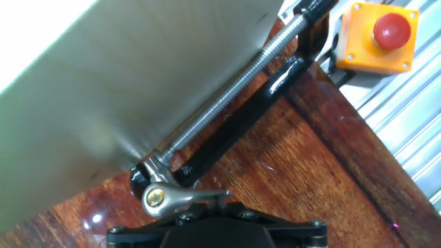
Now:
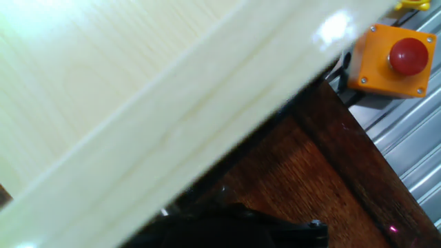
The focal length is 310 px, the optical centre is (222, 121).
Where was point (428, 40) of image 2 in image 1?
[412, 15]
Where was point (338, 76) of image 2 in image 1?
[328, 58]
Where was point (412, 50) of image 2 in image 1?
[395, 25]
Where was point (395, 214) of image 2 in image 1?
[390, 191]
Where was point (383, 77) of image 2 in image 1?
[369, 54]
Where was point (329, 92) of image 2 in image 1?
[320, 73]
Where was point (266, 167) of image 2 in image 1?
[261, 148]
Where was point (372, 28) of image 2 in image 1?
[356, 7]
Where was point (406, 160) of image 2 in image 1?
[400, 137]
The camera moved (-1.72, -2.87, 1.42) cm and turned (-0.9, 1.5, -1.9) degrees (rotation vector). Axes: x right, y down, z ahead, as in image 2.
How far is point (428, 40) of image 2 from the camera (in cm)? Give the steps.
In image 1: (412, 15)
Lens distortion: small
Without the rotation = (412, 15) rotated by (0.9, -1.5, 1.9) degrees = (405, 17)
Parallax in x = 405 - 428 = -23 px
Pixels from centre = 405 - 222 = 183 px
Depth = (focal length * move right - pixels from centre * move ahead) / parallax = (310 * (-1.72) - 183 * 1.42) / (-23) = (-533.2 - 259.86) / (-23) = -793.06 / (-23) = 34.5 cm
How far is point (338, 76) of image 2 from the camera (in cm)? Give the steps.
In image 1: (328, 58)
Lens distortion: small
Without the rotation = (328, 58) rotated by (0.9, -1.5, 1.9) degrees = (321, 57)
Parallax in y = 57 - 76 = -19 px
Pixels from centre = 57 - 121 = -64 px
Depth = (focal length * move down - pixels from centre * move ahead) / parallax = (310 * (-2.87) - (-64) * 1.42) / (-19) = (-889.7 - (-90.88)) / (-19) = -798.82 / (-19) = 42.0 cm
